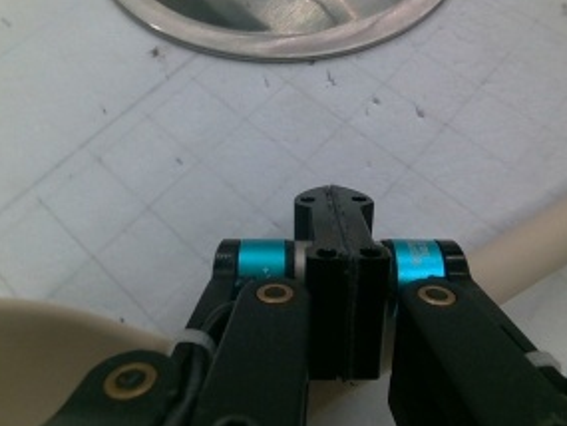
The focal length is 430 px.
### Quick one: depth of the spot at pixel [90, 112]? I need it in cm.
13.5 cm

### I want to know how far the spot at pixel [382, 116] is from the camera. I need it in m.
0.133 m

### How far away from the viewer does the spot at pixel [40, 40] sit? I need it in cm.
14.8 cm

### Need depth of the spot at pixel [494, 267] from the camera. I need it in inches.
4.3 in

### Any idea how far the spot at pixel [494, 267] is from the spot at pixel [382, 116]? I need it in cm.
5.5 cm

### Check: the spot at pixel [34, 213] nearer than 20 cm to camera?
yes

